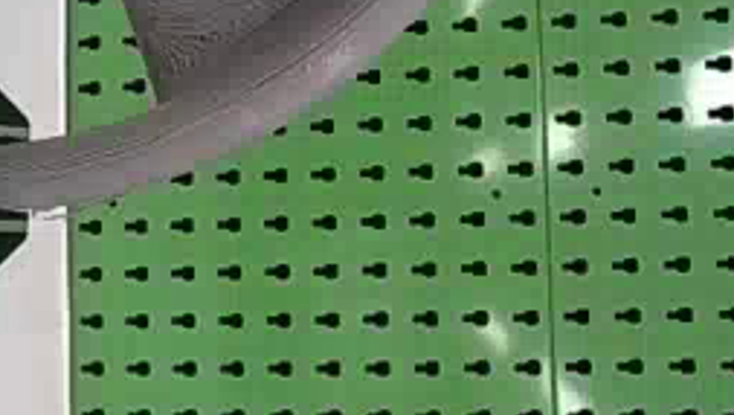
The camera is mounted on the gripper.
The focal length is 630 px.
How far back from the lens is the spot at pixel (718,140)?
657 millimeters
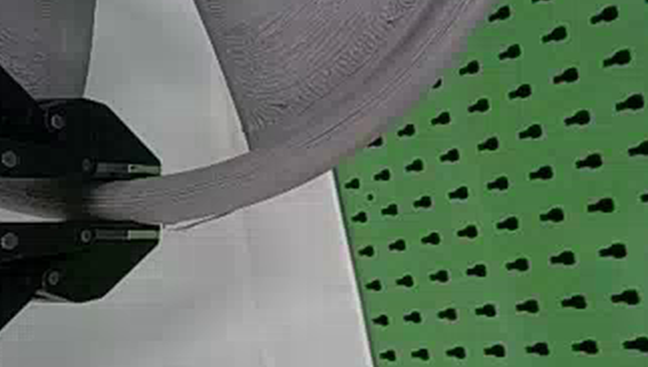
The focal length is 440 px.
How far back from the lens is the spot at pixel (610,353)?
445 millimeters
